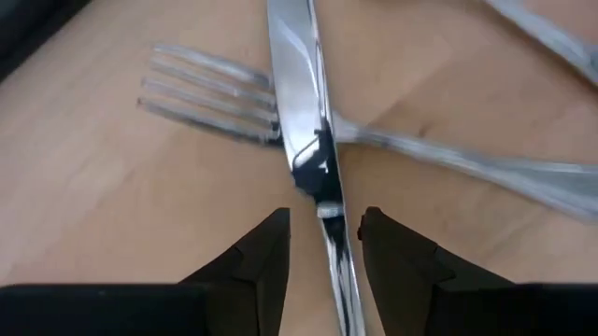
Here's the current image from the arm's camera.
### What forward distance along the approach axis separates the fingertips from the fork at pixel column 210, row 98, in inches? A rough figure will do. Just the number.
1

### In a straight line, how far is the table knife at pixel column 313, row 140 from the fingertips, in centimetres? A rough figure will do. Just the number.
3

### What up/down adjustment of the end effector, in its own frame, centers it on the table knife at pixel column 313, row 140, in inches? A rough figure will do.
1 up

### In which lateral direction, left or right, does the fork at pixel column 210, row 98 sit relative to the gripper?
left

